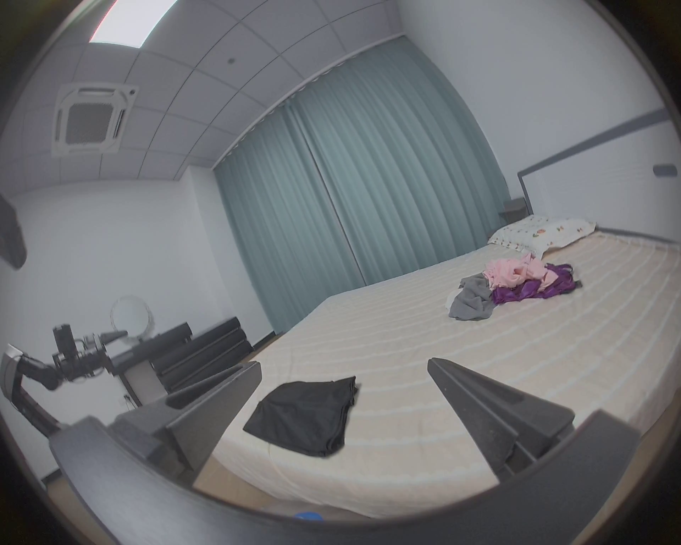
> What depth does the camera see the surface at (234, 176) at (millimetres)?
2310mm
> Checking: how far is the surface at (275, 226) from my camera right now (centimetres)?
223.4cm
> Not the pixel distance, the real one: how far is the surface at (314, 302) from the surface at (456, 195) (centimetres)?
196.5cm
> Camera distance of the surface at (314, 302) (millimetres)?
2296mm
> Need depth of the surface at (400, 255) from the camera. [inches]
69.9in
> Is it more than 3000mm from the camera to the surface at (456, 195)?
no
